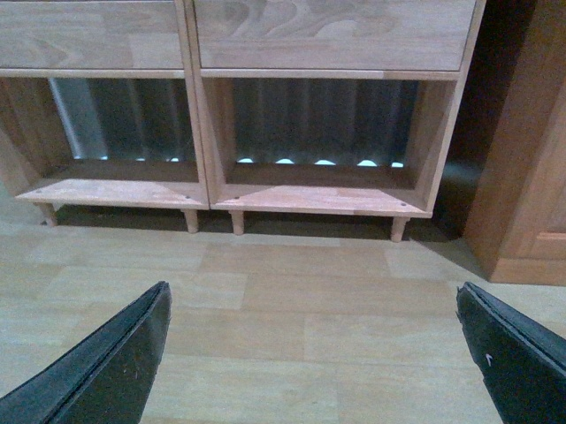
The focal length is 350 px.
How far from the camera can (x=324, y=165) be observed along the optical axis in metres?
1.207

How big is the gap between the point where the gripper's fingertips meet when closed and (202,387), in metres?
0.636

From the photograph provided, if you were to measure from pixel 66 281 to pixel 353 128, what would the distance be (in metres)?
0.932

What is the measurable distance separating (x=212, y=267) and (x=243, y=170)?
396mm

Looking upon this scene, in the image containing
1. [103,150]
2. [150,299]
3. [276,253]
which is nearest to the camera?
[150,299]

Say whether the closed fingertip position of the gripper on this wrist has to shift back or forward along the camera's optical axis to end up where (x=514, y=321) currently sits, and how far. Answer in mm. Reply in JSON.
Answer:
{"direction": "back", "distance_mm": 20}

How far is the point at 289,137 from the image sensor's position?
1.178 m

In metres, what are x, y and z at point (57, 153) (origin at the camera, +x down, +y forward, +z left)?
(-0.208, 1.150, 0.743)

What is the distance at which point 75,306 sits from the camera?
0.801m

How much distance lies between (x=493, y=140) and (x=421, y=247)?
0.327 m

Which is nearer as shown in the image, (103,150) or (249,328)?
(249,328)

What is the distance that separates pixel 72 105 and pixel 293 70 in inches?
31.09

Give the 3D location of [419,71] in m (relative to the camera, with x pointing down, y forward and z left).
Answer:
(-0.316, 0.760, -0.297)

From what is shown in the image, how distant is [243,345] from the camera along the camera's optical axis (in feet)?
2.352

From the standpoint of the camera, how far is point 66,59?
2.589ft

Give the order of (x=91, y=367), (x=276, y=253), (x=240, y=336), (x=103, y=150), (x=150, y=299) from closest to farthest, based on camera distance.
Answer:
(x=91, y=367) → (x=150, y=299) → (x=240, y=336) → (x=276, y=253) → (x=103, y=150)

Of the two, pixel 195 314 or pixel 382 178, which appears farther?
pixel 382 178

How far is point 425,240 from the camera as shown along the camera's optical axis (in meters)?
1.009

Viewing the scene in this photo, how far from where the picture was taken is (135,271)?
35.37 inches

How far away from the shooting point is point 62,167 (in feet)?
3.869

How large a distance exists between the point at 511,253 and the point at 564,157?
0.242m

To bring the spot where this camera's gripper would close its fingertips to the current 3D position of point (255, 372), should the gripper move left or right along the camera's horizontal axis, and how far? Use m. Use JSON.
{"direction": "left", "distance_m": 0.061}

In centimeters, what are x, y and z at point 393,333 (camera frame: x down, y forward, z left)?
(24.8, 74.1, -23.2)

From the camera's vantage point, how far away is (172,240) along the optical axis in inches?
39.54

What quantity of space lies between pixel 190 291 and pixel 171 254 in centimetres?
15.8

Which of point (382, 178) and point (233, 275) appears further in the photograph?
point (382, 178)

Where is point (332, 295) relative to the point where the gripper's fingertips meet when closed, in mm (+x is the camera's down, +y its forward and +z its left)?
(166, 735, -108)
